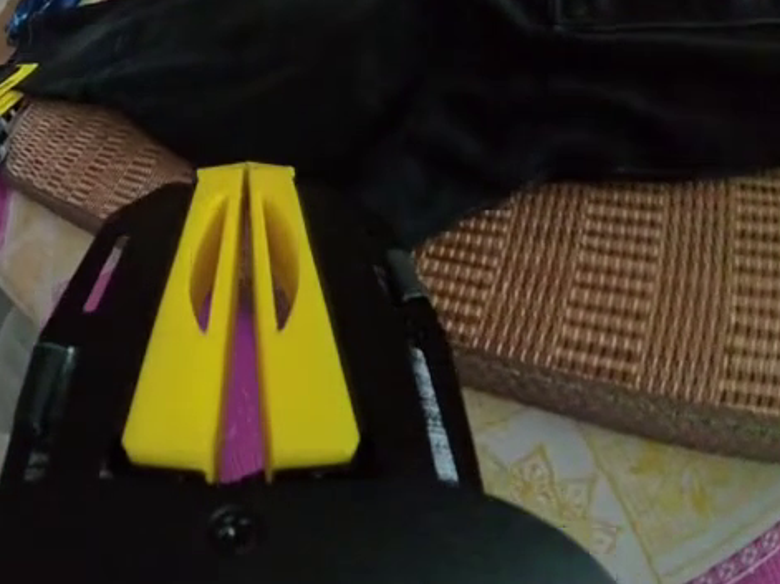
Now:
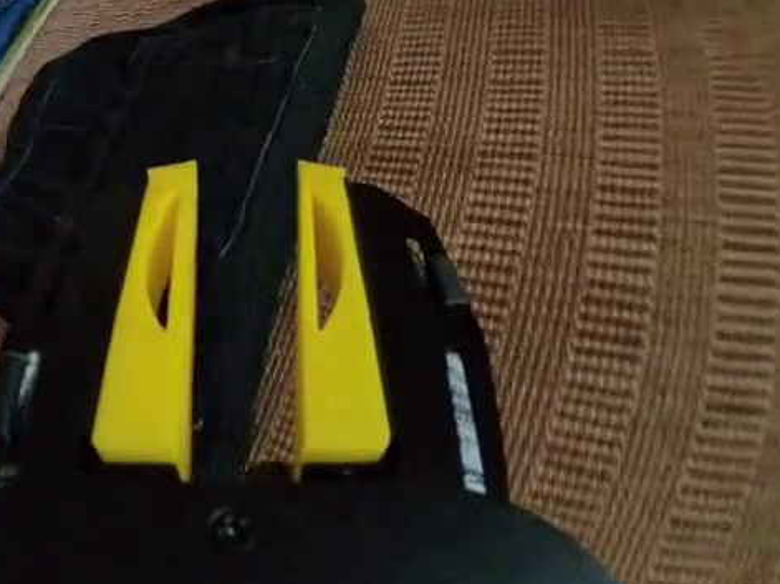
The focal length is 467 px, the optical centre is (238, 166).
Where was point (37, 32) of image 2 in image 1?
out of view
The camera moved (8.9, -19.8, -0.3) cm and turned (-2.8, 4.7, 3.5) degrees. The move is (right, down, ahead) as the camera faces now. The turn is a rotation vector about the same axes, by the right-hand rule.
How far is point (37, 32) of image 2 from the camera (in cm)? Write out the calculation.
Match in image 1: out of view, so can't triangulate
Estimated depth ≈ 83.5 cm
